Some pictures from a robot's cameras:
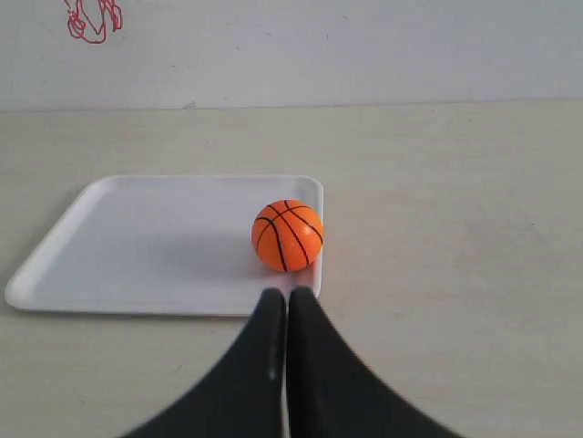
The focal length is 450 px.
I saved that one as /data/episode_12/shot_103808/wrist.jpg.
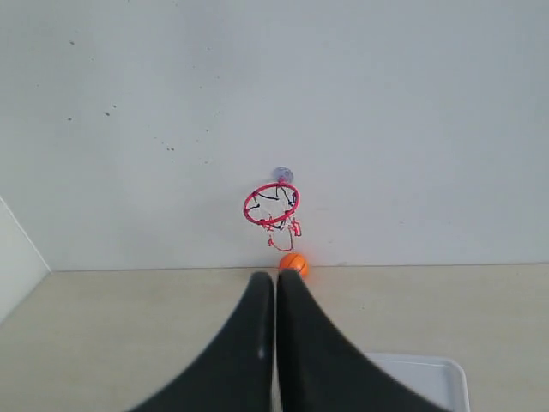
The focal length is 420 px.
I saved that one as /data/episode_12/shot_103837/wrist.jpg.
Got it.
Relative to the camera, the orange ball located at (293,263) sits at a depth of 33.9 inches.
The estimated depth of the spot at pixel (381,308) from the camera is 30.3 inches.
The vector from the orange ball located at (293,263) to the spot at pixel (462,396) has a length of 14.7 inches.
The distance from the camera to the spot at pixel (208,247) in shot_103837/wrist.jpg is 38.0 inches.
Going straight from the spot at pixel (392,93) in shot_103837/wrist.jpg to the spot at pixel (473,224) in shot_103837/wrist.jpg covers 11.2 inches.
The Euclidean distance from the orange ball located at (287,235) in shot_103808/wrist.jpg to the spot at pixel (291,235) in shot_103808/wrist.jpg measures 0.1 inches.
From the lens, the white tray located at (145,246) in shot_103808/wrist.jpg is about 16.8 inches away.
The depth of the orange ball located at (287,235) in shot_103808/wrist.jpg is 13.7 inches.
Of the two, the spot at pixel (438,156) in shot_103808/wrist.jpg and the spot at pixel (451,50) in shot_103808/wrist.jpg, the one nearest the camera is the spot at pixel (438,156) in shot_103808/wrist.jpg.
